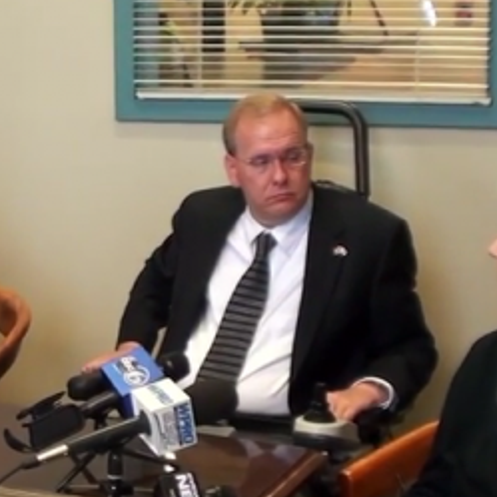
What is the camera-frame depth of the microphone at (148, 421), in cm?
167.7
